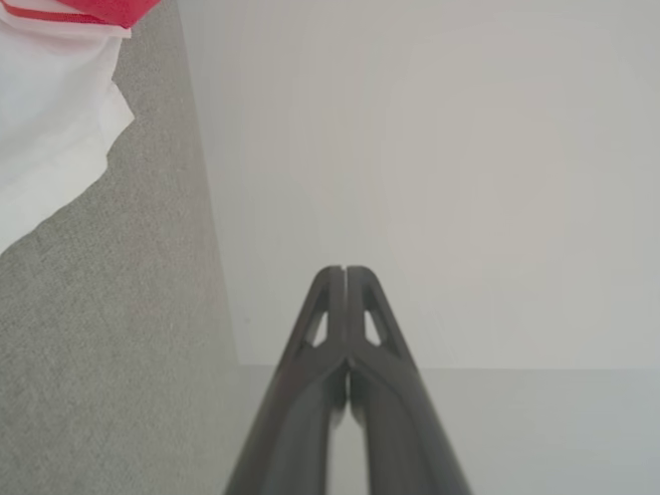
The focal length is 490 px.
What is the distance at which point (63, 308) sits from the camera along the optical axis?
21.6cm

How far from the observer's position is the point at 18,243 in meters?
0.19

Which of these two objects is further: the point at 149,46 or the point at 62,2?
the point at 149,46

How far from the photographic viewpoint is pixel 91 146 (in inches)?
8.05

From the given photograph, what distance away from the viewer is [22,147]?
0.17 metres

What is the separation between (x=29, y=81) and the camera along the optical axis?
5.92 inches

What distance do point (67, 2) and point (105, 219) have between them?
10.2 cm

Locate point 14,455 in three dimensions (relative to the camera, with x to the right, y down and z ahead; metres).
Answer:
(-0.118, 0.077, 0.193)

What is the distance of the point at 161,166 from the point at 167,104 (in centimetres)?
4.5

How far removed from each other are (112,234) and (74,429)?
90mm

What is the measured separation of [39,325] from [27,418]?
1.37 inches

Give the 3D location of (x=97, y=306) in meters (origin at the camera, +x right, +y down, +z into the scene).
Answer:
(-0.111, 0.028, 0.242)

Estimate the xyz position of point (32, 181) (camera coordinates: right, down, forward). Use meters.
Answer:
(-0.106, -0.024, 0.177)

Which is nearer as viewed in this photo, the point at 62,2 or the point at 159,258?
the point at 62,2

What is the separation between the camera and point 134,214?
0.27 metres

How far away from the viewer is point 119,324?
26.1 centimetres

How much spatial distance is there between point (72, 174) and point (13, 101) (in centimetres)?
5.2

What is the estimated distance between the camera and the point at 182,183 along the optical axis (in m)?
0.34

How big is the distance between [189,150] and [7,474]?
240 millimetres

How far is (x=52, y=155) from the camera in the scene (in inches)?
7.26
